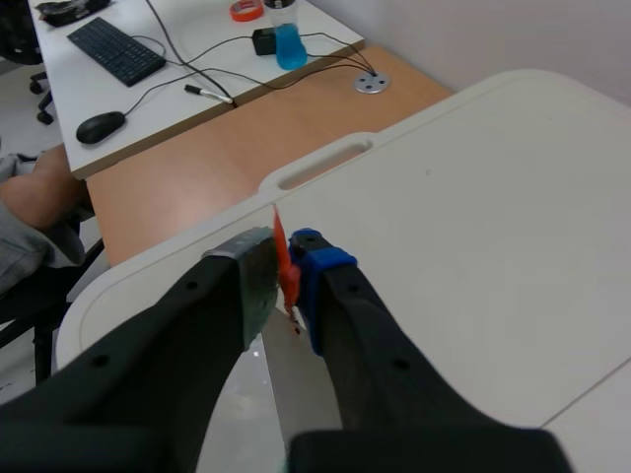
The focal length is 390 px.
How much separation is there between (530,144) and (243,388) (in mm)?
327

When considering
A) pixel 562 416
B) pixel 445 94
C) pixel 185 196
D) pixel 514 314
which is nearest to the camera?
pixel 562 416

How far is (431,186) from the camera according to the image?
0.344 m

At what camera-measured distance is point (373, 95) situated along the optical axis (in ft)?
2.548

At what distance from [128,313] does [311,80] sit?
67.5 cm

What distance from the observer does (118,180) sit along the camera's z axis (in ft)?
2.416

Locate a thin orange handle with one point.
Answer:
[281, 242]

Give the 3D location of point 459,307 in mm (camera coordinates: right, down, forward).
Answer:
(100, 53, 278)

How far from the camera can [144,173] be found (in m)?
0.737

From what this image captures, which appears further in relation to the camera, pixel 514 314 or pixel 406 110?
pixel 406 110

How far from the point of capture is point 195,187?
0.696 metres

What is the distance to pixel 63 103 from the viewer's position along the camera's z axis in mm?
909

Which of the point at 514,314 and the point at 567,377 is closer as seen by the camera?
the point at 567,377

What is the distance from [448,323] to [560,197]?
15.2cm

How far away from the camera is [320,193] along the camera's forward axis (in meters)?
0.354

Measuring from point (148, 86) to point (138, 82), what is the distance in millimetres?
38

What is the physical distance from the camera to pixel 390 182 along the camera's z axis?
0.353m

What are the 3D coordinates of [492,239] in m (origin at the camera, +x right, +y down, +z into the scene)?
(0.136, 0.005, 0.305)
